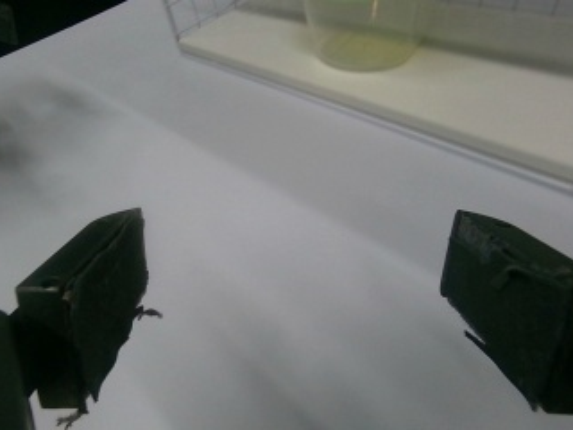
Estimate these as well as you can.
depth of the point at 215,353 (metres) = 0.17
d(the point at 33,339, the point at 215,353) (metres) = 0.11
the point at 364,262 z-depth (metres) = 0.19
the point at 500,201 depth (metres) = 0.21
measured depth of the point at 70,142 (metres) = 0.29
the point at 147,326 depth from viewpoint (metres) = 0.18
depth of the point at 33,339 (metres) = 0.06
